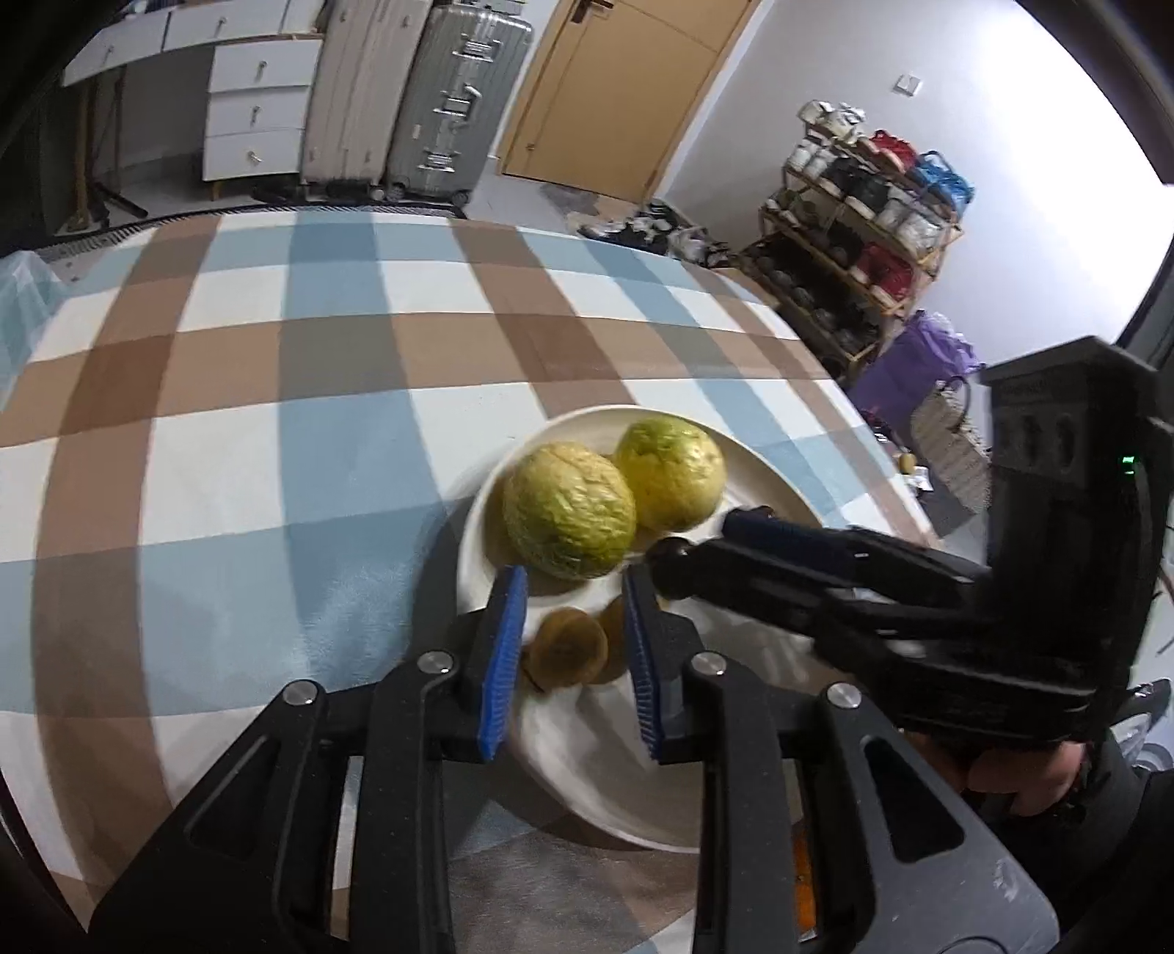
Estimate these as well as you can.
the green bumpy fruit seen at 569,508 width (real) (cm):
5.0
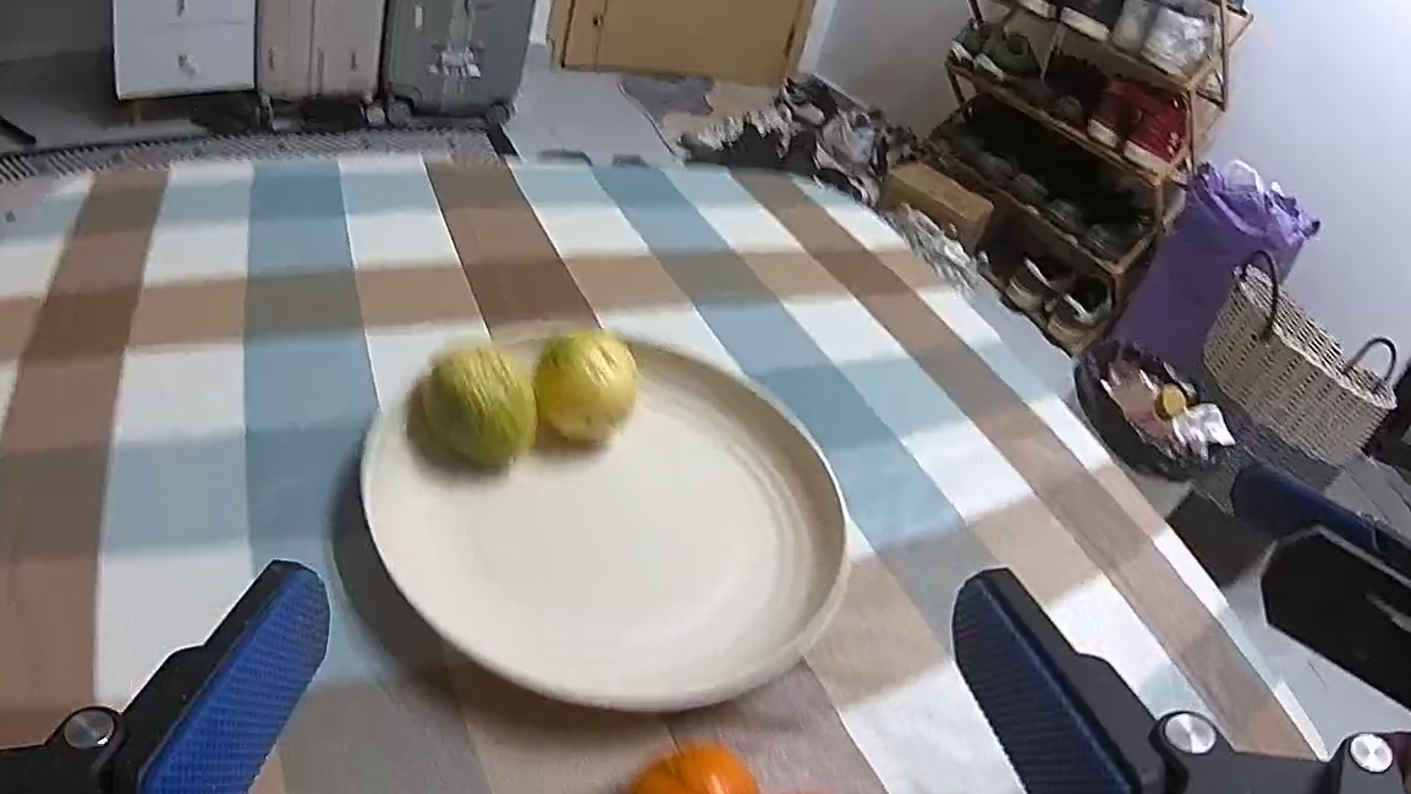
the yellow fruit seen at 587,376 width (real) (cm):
5.1
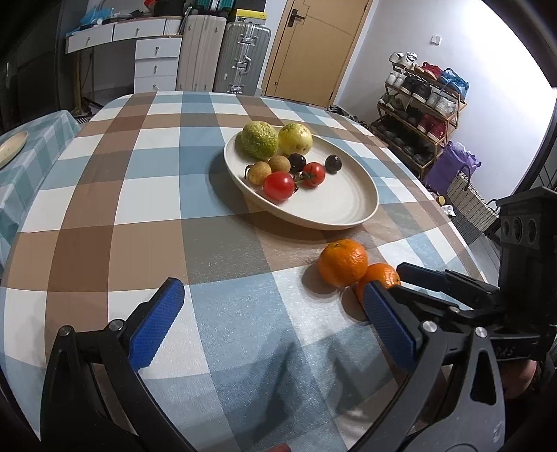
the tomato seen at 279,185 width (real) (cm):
3.7
